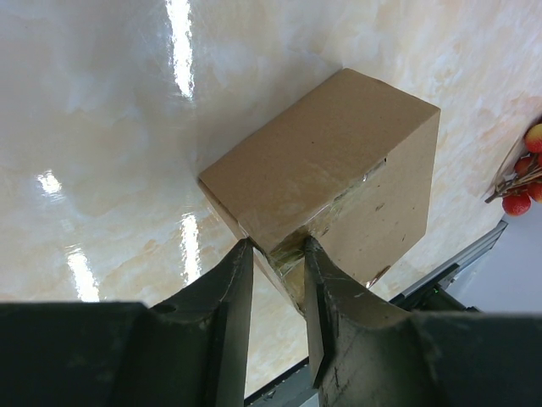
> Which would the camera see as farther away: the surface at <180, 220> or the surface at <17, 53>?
The surface at <180, 220>.
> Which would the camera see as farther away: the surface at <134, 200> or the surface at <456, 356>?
The surface at <134, 200>.
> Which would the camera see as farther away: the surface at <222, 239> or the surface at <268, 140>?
The surface at <222, 239>.
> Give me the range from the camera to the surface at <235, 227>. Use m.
0.150 metres.
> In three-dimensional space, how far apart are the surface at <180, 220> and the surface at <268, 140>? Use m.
0.061 metres.
